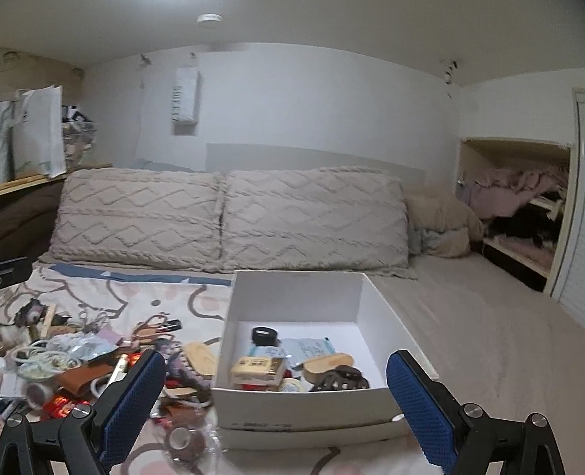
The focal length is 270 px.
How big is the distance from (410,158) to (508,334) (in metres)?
1.077

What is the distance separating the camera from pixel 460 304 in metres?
0.690

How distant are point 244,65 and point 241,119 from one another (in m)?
0.294

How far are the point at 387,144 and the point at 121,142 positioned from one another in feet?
4.619

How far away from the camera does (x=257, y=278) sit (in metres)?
0.519

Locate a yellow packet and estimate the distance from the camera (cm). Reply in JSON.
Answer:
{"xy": [257, 367], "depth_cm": 35.8}

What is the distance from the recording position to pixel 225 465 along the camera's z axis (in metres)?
0.228

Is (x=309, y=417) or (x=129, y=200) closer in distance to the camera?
(x=309, y=417)

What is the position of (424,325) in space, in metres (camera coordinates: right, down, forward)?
(0.322, 0.201, 0.585)

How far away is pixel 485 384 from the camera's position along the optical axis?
36.9 centimetres

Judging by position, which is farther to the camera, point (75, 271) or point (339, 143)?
point (339, 143)

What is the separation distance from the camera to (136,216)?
809 mm

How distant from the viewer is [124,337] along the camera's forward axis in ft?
1.317

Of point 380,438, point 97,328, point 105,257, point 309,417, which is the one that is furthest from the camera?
point 105,257

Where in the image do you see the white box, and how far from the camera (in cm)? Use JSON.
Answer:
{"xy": [298, 298], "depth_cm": 53.8}

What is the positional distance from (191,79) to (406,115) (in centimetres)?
109.2

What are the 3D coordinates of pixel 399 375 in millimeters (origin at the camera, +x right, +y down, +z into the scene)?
(42, 52, 91)

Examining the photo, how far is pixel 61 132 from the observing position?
0.746 m

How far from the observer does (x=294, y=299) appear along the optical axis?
538mm
